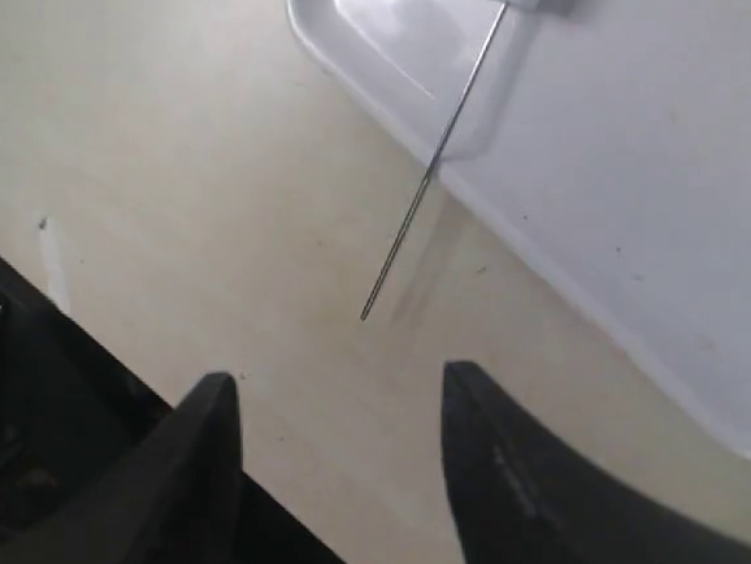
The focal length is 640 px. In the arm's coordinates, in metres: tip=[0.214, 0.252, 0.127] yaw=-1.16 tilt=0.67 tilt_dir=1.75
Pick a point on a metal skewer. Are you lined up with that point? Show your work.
Metal skewer: at (504, 7)
Going straight down, the gripper lands at: (562, 282)
Offset right in the image: about -0.031 m
Offset up in the image: about 0.092 m
Image right, in the arm's axes = (cos(yaw), sin(yaw)) = (cos(-1.16), sin(-1.16)) = (0.399, -0.917)
Image up, in the arm's axes = (-sin(yaw), cos(yaw)) = (0.917, 0.399)
Move = offset right * image right + offset up * image up = -0.031 * (0.399, -0.917) + 0.092 * (0.917, 0.399) = (0.072, 0.065) m
Goal = tip + move = (0.214, 0.252) + (0.072, 0.065) = (0.286, 0.317) m
Distance to move = sqrt(0.072^2 + 0.065^2) = 0.097 m
Lined up (within 0.02 m)? 0.097 >= 0.02, so no
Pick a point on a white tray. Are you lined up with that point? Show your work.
White tray: at (599, 150)
Going straight down, the gripper lands at: (562, 282)
Offset right in the image: about 0.007 m
Offset up in the image: about 0.045 m
Image right, in the arm's axes = (cos(yaw), sin(yaw)) = (cos(-1.16), sin(-1.16)) = (0.399, -0.917)
Image up, in the arm's axes = (-sin(yaw), cos(yaw)) = (0.917, 0.399)
Move = offset right * image right + offset up * image up = 0.007 * (0.399, -0.917) + 0.045 * (0.917, 0.399) = (0.044, 0.012) m
Goal = tip + move = (0.214, 0.252) + (0.044, 0.012) = (0.258, 0.264) m
Distance to move = sqrt(0.044^2 + 0.012^2) = 0.046 m
Lined up (within 0.02 m)? 0.046 >= 0.02, so no
